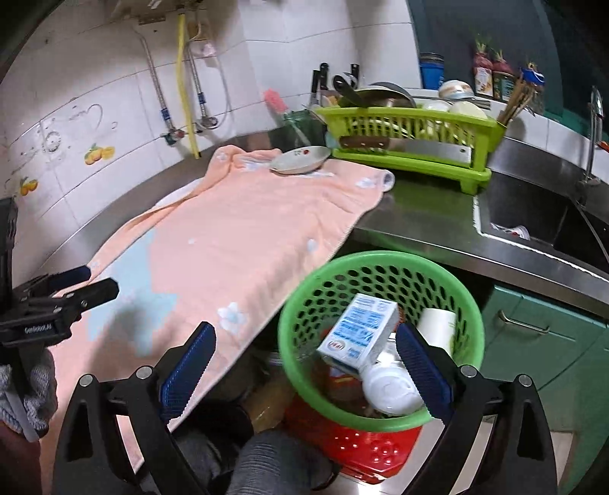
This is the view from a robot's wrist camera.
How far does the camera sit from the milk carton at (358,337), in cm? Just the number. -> 27.8
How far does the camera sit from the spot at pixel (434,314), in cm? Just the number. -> 27.7
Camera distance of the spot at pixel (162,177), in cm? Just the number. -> 59.7
